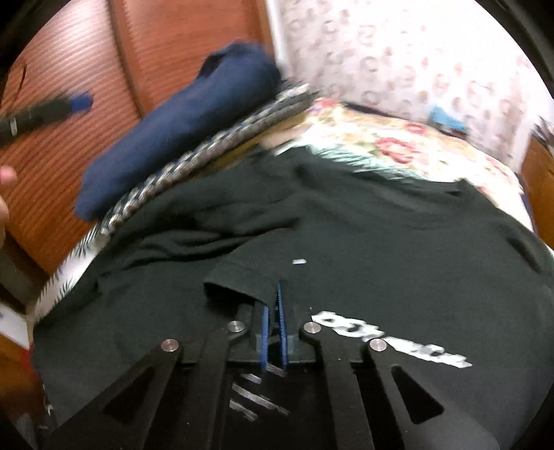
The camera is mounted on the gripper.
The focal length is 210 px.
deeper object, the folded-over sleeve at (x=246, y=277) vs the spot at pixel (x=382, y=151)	The spot at pixel (x=382, y=151).
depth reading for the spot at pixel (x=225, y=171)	7.1 inches.
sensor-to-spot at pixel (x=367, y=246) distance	5.9 inches.
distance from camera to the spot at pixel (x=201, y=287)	5.7 inches.
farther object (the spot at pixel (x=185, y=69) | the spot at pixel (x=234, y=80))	The spot at pixel (x=185, y=69).
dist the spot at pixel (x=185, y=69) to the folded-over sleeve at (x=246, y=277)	35.8 inches.
